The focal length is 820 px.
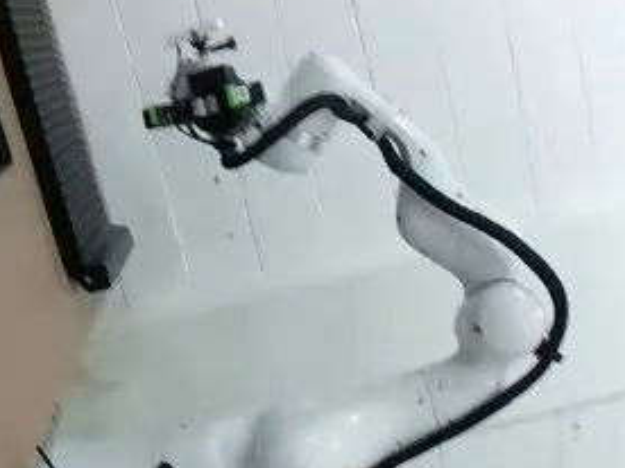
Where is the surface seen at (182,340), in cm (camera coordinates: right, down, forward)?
(-34.6, 28.3, 215.3)

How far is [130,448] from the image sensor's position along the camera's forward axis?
105.8 cm

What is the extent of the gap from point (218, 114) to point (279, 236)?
3.761 ft

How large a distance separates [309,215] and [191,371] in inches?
20.81

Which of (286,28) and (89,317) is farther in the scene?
(286,28)

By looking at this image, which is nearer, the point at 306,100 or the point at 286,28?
the point at 306,100

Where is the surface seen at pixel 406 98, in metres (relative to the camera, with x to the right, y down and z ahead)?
(0.241, -0.344, 2.050)

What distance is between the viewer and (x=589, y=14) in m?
2.014

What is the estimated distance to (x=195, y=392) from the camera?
2.177 meters

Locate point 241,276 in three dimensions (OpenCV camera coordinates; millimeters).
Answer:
(-186, 112, 2140)

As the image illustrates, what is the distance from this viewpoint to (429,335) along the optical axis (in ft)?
7.085

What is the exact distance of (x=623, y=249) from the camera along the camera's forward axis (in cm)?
214.1

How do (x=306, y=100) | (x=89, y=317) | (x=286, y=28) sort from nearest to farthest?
1. (x=89, y=317)
2. (x=306, y=100)
3. (x=286, y=28)

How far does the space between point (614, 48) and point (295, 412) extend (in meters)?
1.475

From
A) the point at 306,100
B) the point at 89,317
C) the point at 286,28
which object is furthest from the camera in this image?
the point at 286,28

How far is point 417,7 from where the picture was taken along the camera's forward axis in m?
1.994

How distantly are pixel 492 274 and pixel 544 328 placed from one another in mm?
94

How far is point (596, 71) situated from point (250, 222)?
997 mm

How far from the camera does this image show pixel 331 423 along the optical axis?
1.021 meters

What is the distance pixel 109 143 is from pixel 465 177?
915 millimetres

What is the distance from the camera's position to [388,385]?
1.045 m

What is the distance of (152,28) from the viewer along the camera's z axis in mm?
1978
